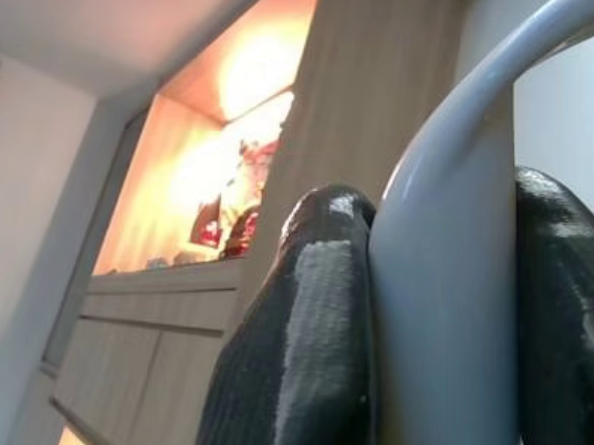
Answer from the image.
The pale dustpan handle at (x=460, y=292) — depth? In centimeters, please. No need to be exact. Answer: 7
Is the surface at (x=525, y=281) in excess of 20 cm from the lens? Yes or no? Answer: No
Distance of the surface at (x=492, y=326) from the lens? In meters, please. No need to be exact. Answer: 0.07
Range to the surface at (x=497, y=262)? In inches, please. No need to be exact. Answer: 3
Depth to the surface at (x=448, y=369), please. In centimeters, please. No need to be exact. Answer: 7
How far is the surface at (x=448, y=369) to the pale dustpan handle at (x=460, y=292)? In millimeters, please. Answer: 10
